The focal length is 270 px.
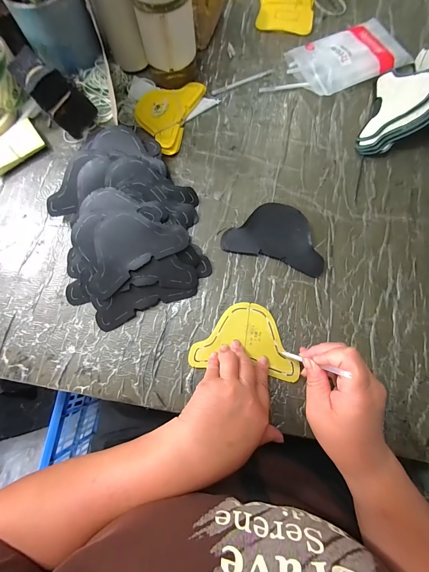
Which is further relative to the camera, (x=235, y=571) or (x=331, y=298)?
(x=331, y=298)

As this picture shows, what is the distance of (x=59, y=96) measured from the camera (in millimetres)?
391

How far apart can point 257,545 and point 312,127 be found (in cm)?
51.4

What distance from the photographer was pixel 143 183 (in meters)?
0.39

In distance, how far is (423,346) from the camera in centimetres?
33.8

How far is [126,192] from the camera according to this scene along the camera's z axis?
380 millimetres

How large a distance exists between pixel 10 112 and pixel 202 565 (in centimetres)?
62.4

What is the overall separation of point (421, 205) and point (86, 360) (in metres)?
0.51

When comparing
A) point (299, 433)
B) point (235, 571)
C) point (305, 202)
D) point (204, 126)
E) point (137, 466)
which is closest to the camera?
point (235, 571)

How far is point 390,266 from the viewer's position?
369mm

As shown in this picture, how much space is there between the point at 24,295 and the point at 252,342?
318 mm

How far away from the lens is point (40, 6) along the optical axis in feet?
1.24

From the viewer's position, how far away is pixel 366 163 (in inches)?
16.22

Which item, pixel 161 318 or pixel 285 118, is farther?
pixel 285 118

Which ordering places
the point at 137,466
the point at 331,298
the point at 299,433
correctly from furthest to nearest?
1. the point at 331,298
2. the point at 299,433
3. the point at 137,466

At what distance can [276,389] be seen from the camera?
33.3cm

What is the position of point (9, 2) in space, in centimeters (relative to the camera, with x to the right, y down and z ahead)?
(-28.3, -39.2, 37.7)

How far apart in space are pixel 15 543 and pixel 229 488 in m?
0.19

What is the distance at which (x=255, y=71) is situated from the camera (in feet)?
1.53

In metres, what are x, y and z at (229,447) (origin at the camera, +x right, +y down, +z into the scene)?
(0.014, 0.151, 0.255)

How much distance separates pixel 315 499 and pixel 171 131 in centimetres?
53.1

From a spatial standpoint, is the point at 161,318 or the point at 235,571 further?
the point at 161,318

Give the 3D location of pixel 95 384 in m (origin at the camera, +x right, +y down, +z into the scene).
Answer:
(-0.149, 0.124, 0.341)
